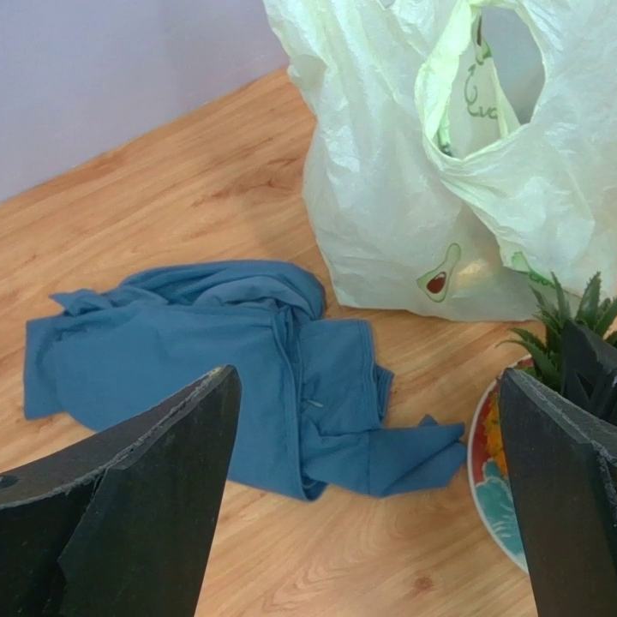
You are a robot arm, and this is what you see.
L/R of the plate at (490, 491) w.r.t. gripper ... right
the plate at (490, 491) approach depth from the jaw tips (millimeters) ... 105
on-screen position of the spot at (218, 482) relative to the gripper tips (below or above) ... below
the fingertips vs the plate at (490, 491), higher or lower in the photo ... higher
